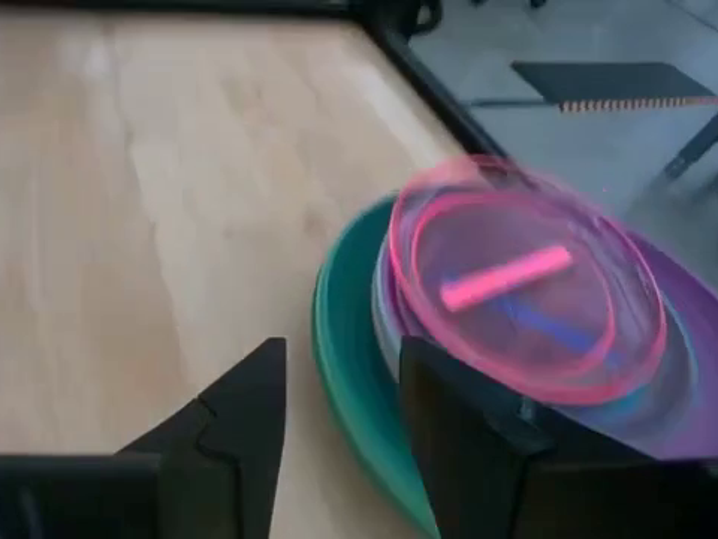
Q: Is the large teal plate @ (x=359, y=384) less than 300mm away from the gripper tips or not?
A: Yep.
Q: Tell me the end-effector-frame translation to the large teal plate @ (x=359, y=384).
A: Right: 20mm, down: 74mm, forward: 99mm.
